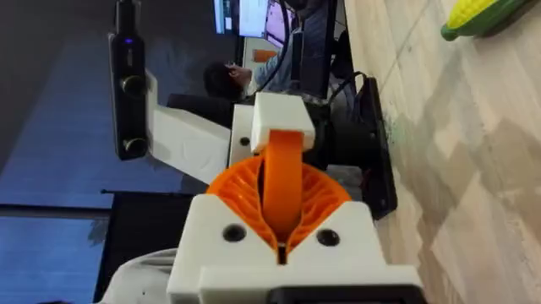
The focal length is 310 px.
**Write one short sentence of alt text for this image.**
A sideways view of a white and orange robot gripper beside a wooden table with a toy corn near the edge, and a person in the background.

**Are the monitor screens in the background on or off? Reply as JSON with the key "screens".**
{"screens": "on"}

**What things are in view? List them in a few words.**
corn, wooden tabletop, orange and white gripper, robot arm, person, monitors

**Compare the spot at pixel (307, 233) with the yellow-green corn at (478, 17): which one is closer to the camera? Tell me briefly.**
The nearer one is the spot at pixel (307, 233).

